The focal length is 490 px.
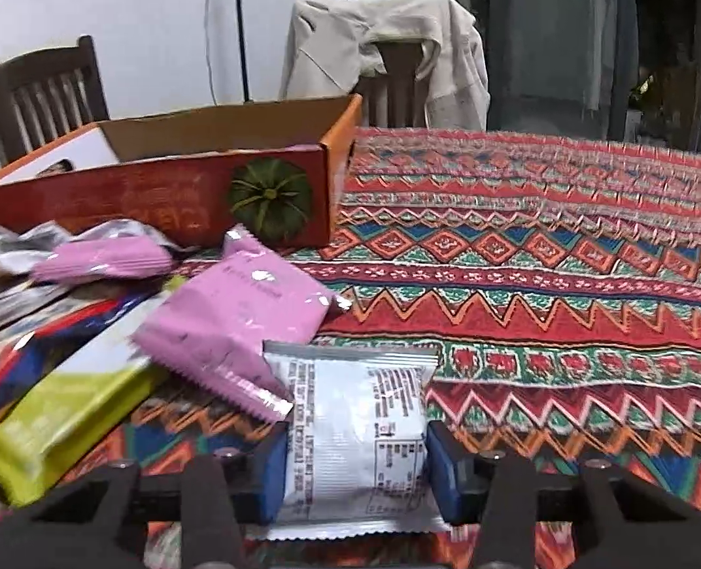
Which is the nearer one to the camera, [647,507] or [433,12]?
[647,507]

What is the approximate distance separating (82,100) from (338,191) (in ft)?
3.491

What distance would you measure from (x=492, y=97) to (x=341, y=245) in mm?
1880

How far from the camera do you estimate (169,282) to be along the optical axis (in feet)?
0.834

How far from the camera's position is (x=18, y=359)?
0.177m

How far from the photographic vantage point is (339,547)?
132 mm

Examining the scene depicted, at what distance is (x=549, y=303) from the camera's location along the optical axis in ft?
0.840

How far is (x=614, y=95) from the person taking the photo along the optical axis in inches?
69.09

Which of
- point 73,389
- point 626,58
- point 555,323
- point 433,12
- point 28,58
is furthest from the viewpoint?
point 626,58

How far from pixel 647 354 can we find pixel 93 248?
0.296 meters

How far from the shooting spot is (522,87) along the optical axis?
199.8 centimetres

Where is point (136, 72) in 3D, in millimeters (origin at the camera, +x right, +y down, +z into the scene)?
(-652, -658, 1282)

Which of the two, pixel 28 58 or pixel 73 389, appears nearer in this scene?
pixel 73 389

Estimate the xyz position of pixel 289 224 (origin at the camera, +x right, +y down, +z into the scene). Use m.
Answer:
(-0.040, -0.040, 0.319)

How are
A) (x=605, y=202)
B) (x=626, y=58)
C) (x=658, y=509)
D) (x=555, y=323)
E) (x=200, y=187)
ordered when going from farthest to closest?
1. (x=626, y=58)
2. (x=605, y=202)
3. (x=200, y=187)
4. (x=555, y=323)
5. (x=658, y=509)

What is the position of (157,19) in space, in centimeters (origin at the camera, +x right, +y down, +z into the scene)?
(-62.5, -87.3, 132.4)

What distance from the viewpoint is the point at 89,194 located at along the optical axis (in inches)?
12.55

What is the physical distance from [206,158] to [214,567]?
28.0 centimetres

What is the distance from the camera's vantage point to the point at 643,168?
1.633 feet

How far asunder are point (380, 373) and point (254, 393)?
0.244 feet

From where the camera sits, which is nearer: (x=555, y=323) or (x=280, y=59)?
(x=555, y=323)

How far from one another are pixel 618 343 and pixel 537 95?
2128 millimetres

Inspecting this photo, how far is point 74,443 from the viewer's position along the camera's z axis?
0.165 m
